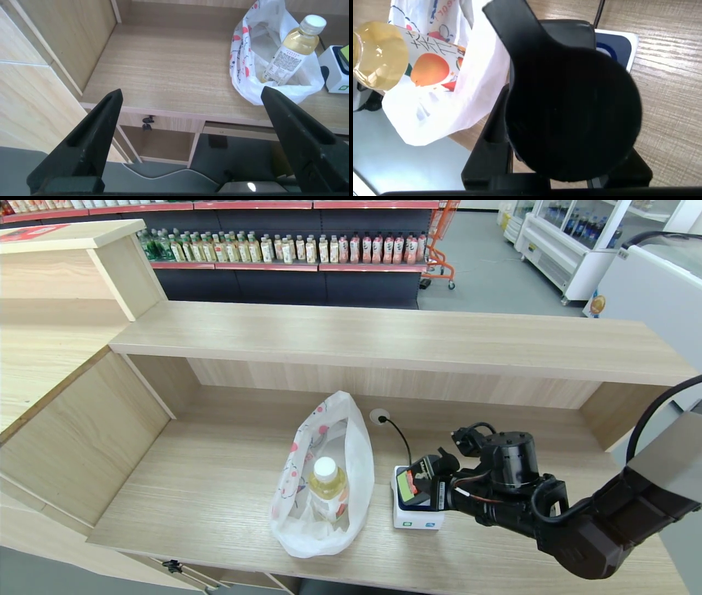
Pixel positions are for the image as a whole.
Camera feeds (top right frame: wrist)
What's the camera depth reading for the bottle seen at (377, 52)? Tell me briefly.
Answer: Depth: 6.3 inches.
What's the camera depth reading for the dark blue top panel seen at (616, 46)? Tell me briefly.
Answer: Depth: 7.5 inches.
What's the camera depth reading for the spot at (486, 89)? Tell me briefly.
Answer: Depth: 8.8 inches.
